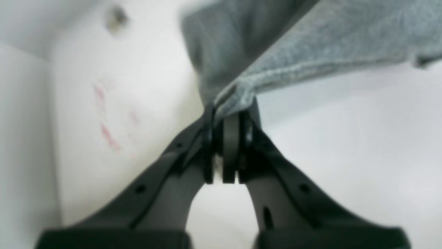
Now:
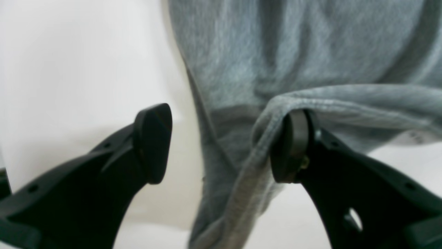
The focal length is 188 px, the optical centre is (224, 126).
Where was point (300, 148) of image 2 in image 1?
on the gripper
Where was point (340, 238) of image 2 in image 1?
on the gripper
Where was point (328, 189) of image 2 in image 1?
on the gripper
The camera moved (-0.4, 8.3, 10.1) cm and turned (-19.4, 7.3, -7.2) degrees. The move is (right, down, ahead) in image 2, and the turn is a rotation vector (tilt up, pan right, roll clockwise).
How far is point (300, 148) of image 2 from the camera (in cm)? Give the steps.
Match in image 1: it moves with the camera, so can't triangulate
Depth ≈ 7.7 cm
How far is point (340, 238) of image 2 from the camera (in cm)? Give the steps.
Match in image 1: it moves with the camera, so can't triangulate
Depth ≈ 7.0 cm
